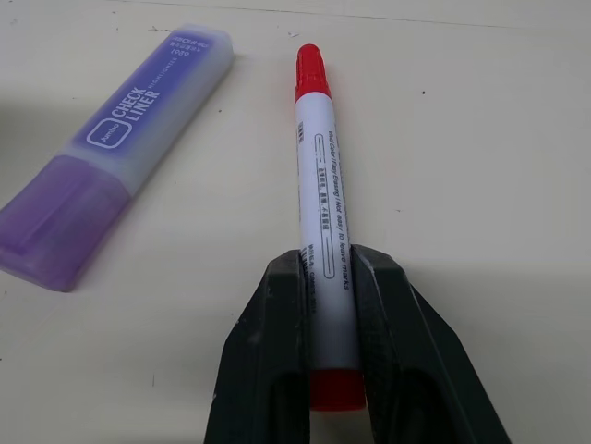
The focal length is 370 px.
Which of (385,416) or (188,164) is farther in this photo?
(188,164)

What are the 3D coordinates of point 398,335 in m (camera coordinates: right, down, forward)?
(0.019, 0.020, 0.063)

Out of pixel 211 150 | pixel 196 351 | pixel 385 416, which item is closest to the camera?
pixel 385 416

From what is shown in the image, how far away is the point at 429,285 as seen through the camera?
103 mm

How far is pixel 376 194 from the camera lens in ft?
0.393

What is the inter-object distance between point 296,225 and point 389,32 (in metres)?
0.116

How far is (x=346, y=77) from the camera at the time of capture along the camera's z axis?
0.152m

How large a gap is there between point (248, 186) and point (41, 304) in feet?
0.224

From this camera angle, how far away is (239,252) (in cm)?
10.8

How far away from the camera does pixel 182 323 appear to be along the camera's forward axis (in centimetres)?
9.7

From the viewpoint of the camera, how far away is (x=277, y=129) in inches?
5.33

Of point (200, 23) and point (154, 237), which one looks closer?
point (154, 237)

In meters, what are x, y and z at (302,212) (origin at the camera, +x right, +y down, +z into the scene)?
(0.003, -0.003, 0.105)

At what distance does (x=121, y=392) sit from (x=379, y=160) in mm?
103

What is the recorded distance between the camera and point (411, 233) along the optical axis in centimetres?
11.2

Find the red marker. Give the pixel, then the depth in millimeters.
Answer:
(322, 203), 102 millimeters

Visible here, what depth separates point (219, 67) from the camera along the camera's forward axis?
5.68 inches

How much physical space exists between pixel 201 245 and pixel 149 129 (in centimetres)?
4.3
